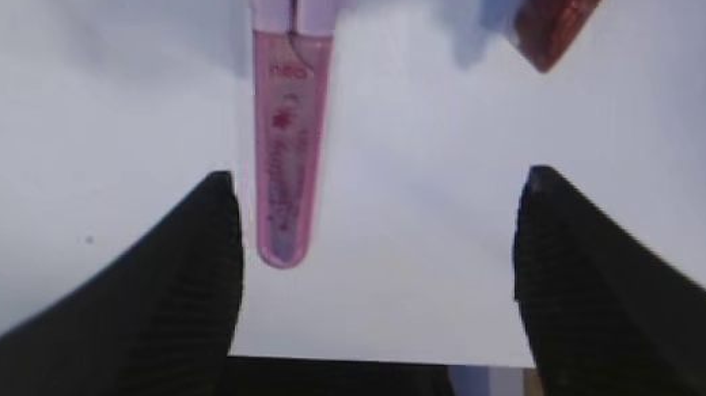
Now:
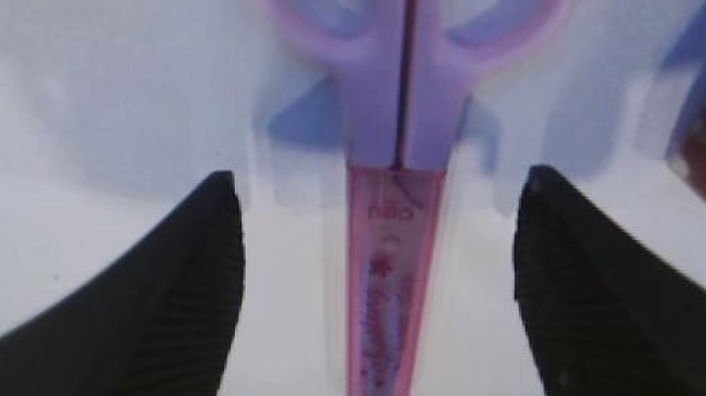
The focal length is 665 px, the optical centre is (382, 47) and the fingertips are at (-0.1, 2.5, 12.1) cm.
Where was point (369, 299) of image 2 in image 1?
[273, 149]
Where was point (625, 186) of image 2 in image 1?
[473, 57]
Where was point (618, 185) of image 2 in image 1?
[465, 54]
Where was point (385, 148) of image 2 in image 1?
[282, 16]
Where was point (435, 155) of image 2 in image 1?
[322, 23]
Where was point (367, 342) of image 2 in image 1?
[272, 189]
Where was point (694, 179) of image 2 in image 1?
[523, 46]
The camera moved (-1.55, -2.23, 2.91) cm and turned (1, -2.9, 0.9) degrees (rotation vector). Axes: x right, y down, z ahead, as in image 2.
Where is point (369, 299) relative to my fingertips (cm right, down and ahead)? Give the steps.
Match in image 1: (273, 149)
Lens distortion: small
Without the rotation = (273, 149) rotated by (-1, 2.9, -0.9) degrees = (309, 162)
Parallax in y = 162 - 299 = -137 px
Pixels from centre = 162 - 47 = 115 px
Depth = (focal length · move down - pixels from centre · move ahead) / parallax = (665 · (-2.23) - 115 · 2.91) / (-137) = (-1482.95 - 334.65) / (-137) = -1817.6 / (-137) = 13.3 cm
Right of the camera = (x - centre x) · depth / focal length = (369 - 382) · 13.3 / 665 = -0.3 cm
Down from the camera = (y - centre y) · depth / focal length = (299 - 47) · 13.3 / 665 = 5.0 cm
From the fingertips = (right, down, depth) - fingertips = (-0.3, 5.0, 13.3) - (-0.1, 2.5, 12.1) = (-0.2, 2.5, 1.2) cm
Would closing now pinch that exact spot? no
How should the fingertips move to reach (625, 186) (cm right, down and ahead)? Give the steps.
Match in image 1: (473, 57)
Lens distortion: small
Without the rotation = (473, 57) rotated by (-1, 2.9, -0.9) degrees = (508, 67)
Parallax in y = 67 - 186 = -119 px
Pixels from centre = 67 - 47 = 20 px
Depth = (focal length · move down - pixels from centre · move ahead) / parallax = (665 · (-2.23) - 20 · 2.91) / (-119) = (-1482.95 - 58.2) / (-119) = -1541.15 / (-119) = 13.0 cm
Right of the camera = (x - centre x) · depth / focal length = (625 - 382) · 13.0 / 665 = 4.8 cm
Down from the camera = (y - centre y) · depth / focal length = (186 - 47) · 13.0 / 665 = 2.7 cm
From the fingertips = (right, down, depth) - fingertips = (4.8, 2.7, 13.0) - (-0.1, 2.5, 12.1) = (4.9, 0.2, 0.9) cm
Would closing now pinch that exact spot? maybe
